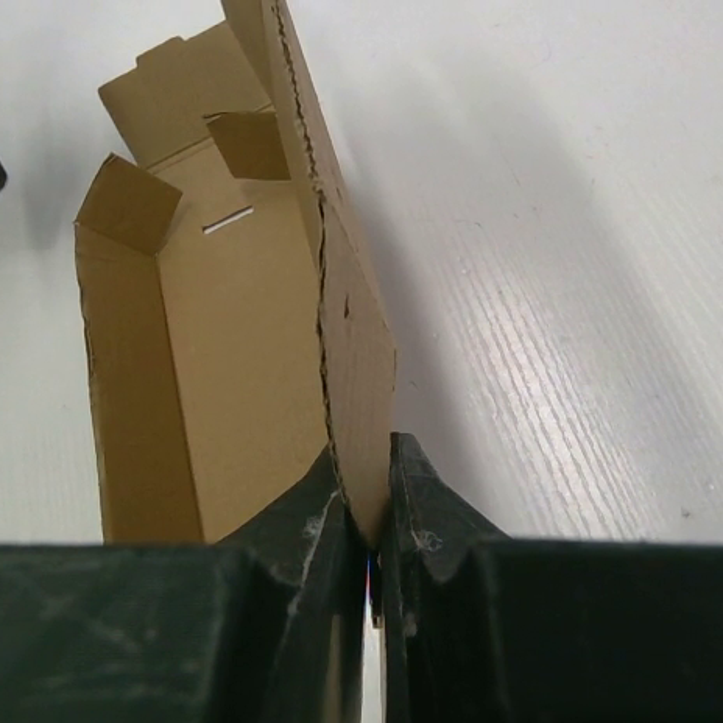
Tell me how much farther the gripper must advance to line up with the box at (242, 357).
~112 mm.
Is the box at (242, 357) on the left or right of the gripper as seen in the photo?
Left.
